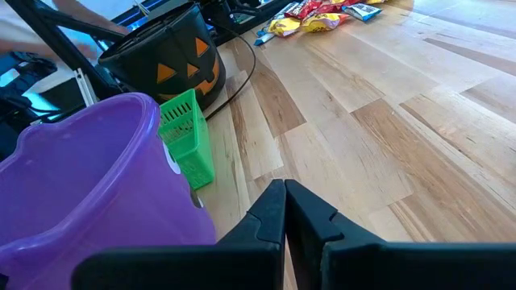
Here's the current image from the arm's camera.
Prompt: How far in front of the tool tip does the black bucket at (164, 60) sit along the approach axis, ignoring sideways offset, in cm?
Response: Approximately 28 cm

Prompt: you're the gripper. is the purple bucket at (95, 188) less than 4 cm from your fingertips?
Response: No

Prompt: How far do I need to slide sideways to line up with the black bucket at (164, 60), in cm?
Response: Left: 15 cm

